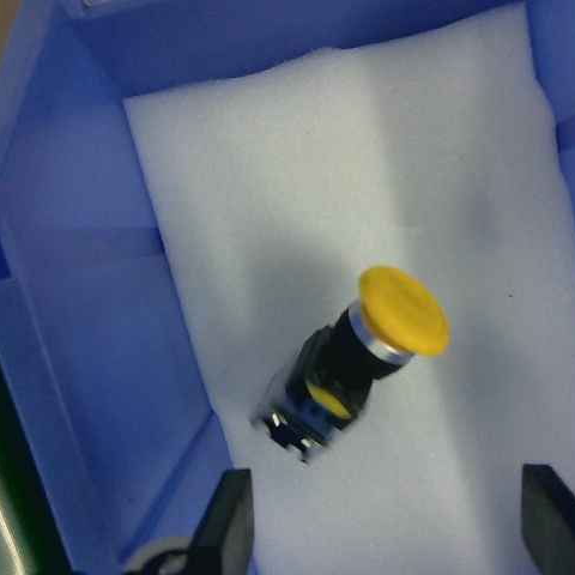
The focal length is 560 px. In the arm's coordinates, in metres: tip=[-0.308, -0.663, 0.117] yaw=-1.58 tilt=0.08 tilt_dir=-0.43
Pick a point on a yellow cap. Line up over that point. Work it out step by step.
Yellow cap: at (401, 310)
Where the gripper would land: (365, 410)
Offset right in the image ≈ 0.011 m
Offset up in the image ≈ 0.048 m
Image right, in the arm's axes = (cos(yaw), sin(yaw)) = (cos(-1.58), sin(-1.58)) = (-0.009, -1.000)
Image up, in the arm's axes = (-sin(yaw), cos(yaw)) = (1.000, -0.009)
Move = offset right × image right + offset up × image up = 0.011 × (-0.009, -1.000) + 0.048 × (1.000, -0.009) = (0.048, -0.011) m
Goal = tip + move = (-0.308, -0.663) + (0.048, -0.011) = (-0.260, -0.674) m
Distance to move = √(0.048² + (-0.011)²) = 0.049 m
Lined up already (within 0.02 m)? 0.049 ≥ 0.02, so no
